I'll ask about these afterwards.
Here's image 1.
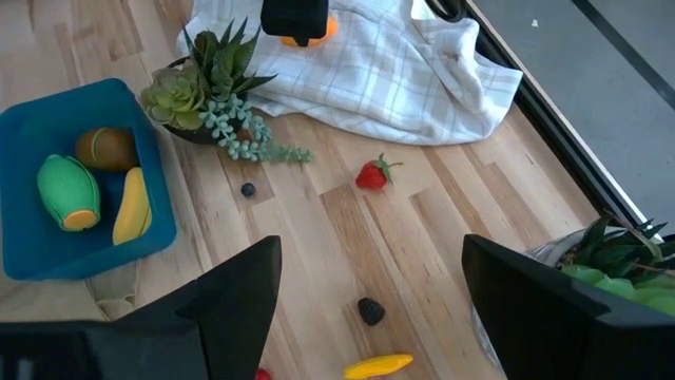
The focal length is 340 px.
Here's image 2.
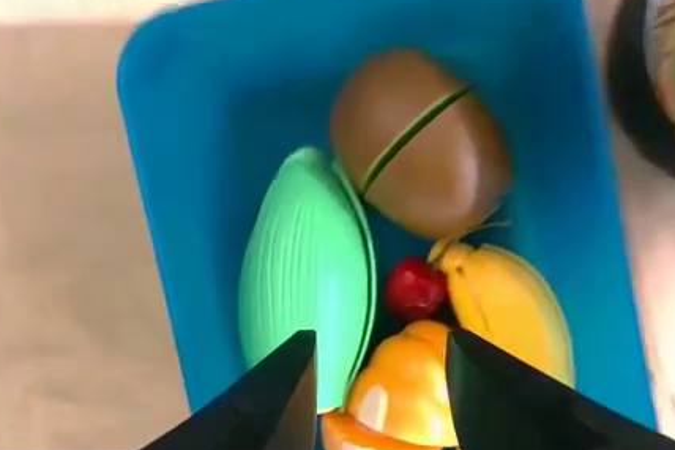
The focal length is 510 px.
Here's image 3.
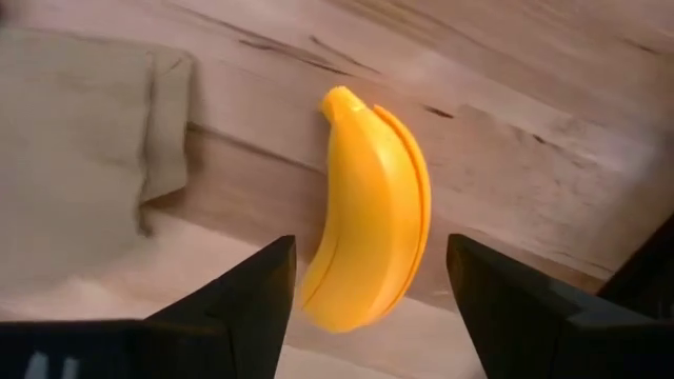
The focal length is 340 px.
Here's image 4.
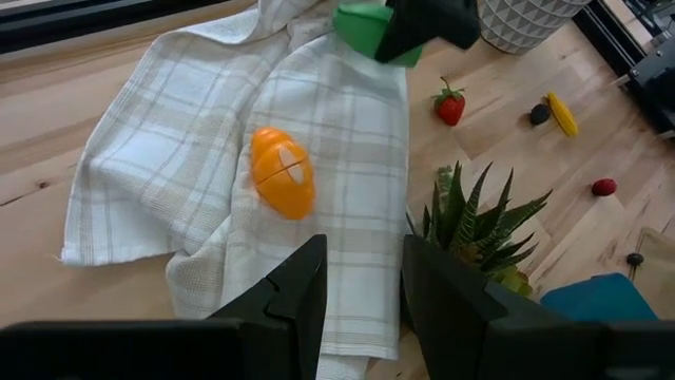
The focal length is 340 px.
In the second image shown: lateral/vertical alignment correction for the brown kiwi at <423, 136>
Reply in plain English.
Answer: Roughly 0.014m right and 0.038m up.
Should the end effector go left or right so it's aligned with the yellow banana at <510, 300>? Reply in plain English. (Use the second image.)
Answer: Looks like right.
